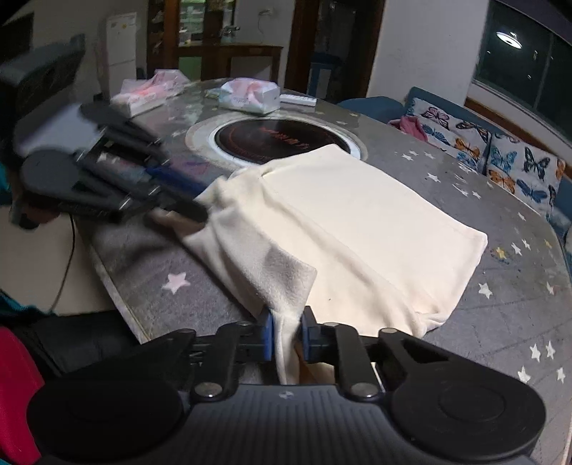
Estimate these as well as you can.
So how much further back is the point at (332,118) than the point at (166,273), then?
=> 36.8 cm
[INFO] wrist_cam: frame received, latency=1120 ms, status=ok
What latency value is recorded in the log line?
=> 1120 ms
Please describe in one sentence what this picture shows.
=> A cream-coloured piece of fabric lies partly folded on a grey table patterned with white stars, with black gripper parts in the foreground and a seating area behind.
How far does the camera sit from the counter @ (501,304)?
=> 21.8 cm
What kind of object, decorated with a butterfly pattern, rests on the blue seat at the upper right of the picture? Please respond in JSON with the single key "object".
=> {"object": "cushion"}
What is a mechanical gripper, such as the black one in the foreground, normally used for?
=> It is normally used for grasping and moving objects.
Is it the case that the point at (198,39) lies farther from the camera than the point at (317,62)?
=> Yes
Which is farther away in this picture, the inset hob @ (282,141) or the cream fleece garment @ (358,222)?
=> The inset hob
